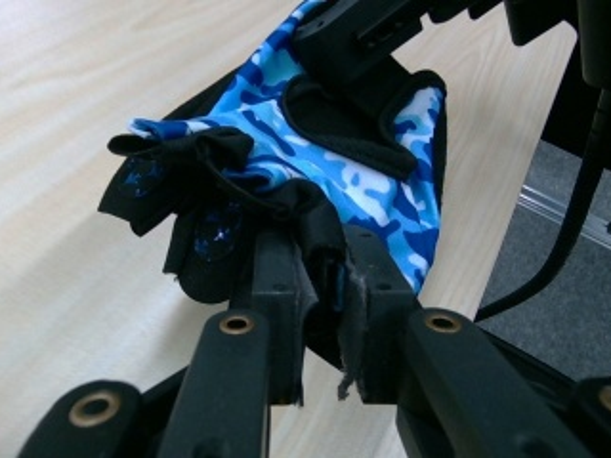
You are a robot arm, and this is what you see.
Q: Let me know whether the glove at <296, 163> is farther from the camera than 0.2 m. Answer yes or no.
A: No.
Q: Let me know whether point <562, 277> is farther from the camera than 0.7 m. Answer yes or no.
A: Yes.
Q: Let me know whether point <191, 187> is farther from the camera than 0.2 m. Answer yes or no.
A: No.
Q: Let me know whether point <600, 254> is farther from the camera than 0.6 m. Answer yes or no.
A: Yes.
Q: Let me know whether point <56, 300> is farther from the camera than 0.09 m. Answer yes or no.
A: Yes.
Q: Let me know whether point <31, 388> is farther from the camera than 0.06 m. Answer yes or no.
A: Yes.
